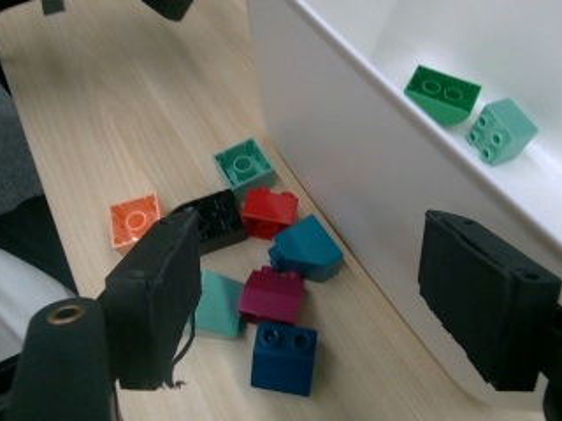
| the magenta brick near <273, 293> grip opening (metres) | 0.033 |
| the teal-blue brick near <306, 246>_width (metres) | 0.034 |
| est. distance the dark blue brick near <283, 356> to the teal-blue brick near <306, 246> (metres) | 0.061 |
